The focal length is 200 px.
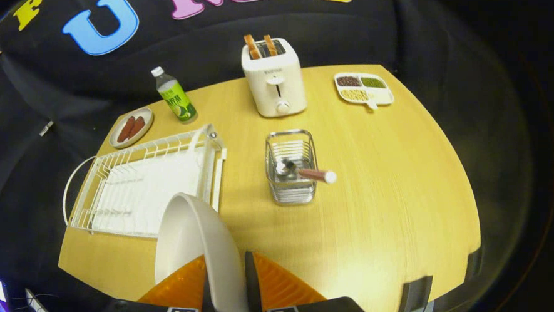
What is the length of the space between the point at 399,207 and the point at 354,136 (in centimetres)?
19.7

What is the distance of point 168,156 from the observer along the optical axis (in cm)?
46.9

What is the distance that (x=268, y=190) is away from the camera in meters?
0.380

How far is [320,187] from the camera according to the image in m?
0.363

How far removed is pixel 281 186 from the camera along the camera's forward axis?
31.2 centimetres

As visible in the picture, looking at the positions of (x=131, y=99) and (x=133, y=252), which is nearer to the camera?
(x=133, y=252)

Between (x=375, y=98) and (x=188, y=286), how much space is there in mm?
574

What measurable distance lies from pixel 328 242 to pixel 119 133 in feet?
2.563

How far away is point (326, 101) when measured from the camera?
0.528 metres

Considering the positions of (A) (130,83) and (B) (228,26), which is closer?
(B) (228,26)

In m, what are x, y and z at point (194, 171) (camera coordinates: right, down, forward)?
(-0.180, 0.039, 0.426)

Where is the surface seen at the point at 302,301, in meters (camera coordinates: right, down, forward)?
(0.017, 0.077, 0.073)

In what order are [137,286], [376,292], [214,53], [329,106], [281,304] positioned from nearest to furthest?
[281,304] → [376,292] → [137,286] → [329,106] → [214,53]

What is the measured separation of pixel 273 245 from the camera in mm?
303

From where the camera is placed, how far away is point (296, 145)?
37.8cm

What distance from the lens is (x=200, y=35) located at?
564mm

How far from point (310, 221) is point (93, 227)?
554mm

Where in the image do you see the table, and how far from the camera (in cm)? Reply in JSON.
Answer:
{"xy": [390, 204], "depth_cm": 31.2}
